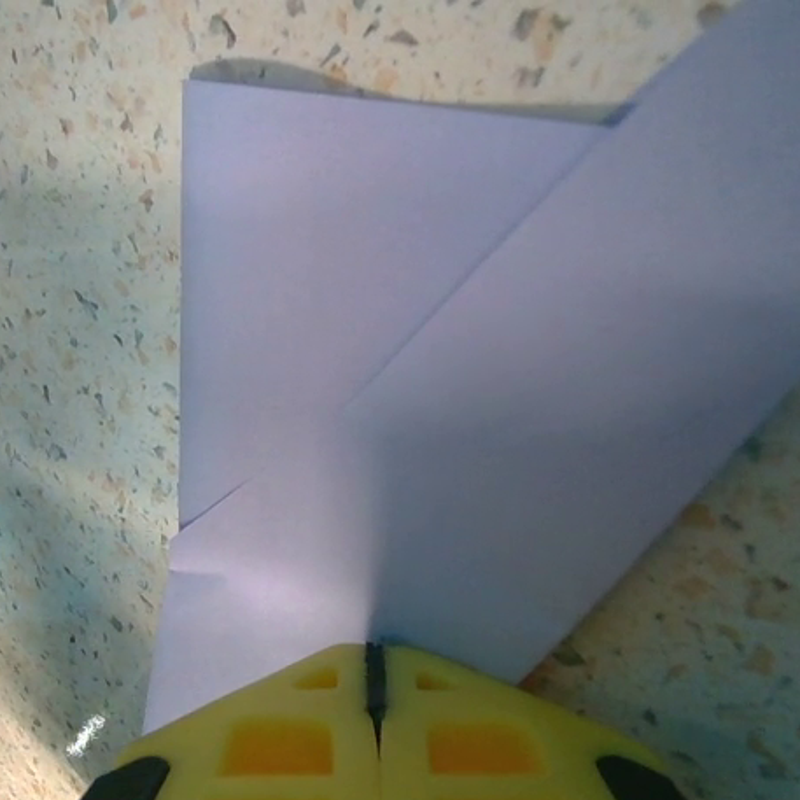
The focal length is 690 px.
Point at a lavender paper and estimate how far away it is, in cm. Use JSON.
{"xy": [510, 403], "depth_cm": 6.9}
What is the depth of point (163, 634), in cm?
12.5
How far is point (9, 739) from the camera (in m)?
0.20
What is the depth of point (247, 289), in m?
0.09
